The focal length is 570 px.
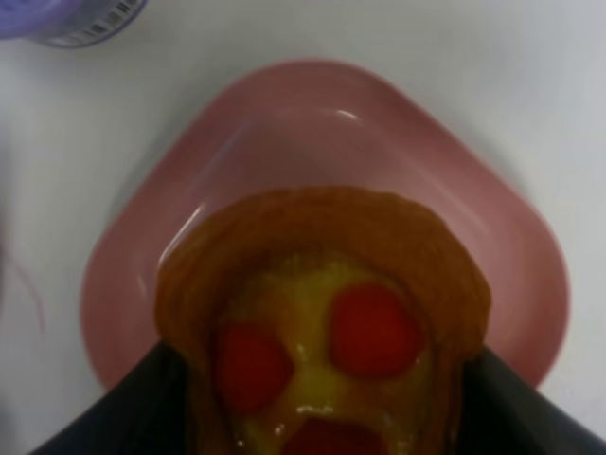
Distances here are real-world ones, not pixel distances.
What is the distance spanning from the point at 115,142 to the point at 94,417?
0.11m

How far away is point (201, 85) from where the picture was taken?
0.18 meters

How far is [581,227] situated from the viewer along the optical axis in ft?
0.60

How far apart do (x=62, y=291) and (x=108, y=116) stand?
6.0cm

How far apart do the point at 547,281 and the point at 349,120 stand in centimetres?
8.3

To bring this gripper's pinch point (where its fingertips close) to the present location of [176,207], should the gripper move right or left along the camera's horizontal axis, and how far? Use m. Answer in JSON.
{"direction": "left", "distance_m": 0.046}

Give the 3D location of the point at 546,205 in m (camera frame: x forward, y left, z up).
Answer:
(0.184, -0.079, 0.008)

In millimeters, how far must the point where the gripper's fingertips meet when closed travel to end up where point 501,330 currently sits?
92

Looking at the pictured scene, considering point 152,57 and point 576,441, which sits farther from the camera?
point 152,57

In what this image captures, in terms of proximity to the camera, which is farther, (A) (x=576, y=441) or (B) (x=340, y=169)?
(B) (x=340, y=169)

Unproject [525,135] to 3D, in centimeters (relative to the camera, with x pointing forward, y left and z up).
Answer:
(18.1, -7.1, 3.0)

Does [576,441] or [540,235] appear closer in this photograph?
[576,441]

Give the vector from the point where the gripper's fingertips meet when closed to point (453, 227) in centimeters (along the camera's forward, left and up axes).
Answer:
(6.5, -4.5, 3.2)

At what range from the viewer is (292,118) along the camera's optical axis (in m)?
0.18

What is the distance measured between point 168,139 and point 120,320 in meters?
0.06

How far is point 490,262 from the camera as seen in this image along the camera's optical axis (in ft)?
0.61

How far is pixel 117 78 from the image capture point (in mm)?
184

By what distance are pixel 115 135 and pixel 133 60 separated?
0.02 meters

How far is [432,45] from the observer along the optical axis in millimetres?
178

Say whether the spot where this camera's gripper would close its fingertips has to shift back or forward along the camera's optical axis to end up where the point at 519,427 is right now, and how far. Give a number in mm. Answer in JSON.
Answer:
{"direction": "back", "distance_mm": 22}

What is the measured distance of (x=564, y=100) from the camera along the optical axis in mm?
179

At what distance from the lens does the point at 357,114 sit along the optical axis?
0.18 metres

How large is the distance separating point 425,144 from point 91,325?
12.8 centimetres

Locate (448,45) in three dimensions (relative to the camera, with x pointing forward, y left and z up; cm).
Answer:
(17.8, -4.6, 5.8)

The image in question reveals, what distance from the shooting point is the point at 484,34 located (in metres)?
0.18
